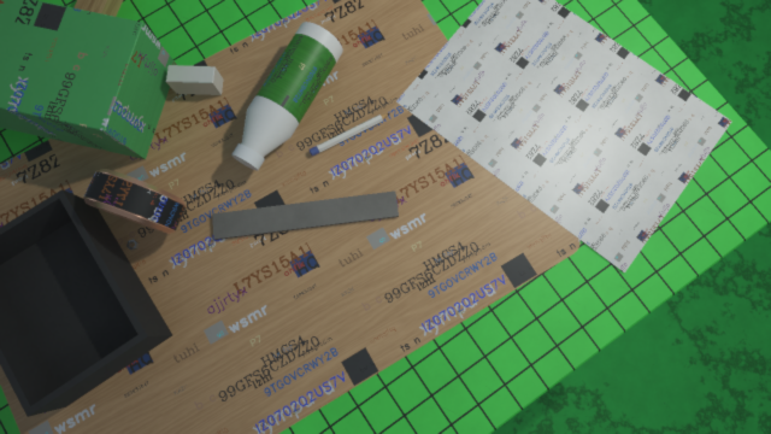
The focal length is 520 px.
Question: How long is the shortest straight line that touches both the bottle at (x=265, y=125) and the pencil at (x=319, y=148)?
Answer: 23 millimeters

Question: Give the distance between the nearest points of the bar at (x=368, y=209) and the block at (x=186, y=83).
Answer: 132 millimeters

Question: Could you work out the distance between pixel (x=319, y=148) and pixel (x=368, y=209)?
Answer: 82 millimeters

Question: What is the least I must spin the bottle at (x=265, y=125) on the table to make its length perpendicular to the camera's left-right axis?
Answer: 29 deg

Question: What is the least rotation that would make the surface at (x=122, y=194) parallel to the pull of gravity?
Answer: 80 deg

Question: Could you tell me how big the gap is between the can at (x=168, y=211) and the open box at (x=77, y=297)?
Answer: 11 millimeters

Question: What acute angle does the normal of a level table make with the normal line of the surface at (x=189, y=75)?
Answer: 2 deg

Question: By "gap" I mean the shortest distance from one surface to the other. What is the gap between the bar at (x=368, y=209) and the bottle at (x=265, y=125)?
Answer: 38 millimeters

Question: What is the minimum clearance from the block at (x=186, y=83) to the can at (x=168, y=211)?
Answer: 111 millimeters

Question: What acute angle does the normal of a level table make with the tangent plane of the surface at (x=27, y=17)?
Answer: 90 deg

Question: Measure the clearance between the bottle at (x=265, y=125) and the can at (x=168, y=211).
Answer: 65 millimeters

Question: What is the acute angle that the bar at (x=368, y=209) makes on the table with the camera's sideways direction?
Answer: 7 deg

